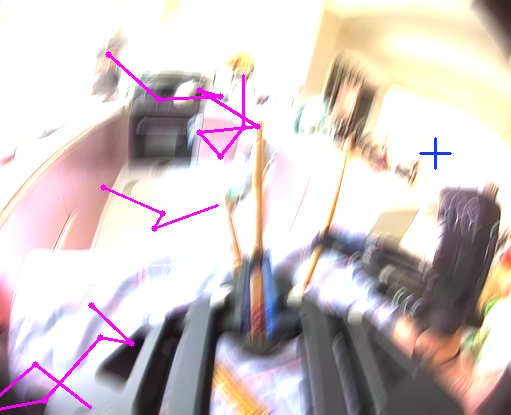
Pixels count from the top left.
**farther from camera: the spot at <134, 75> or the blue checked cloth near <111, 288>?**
The spot at <134, 75>

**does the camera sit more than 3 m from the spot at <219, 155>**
No

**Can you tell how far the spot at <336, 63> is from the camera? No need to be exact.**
2.6 m

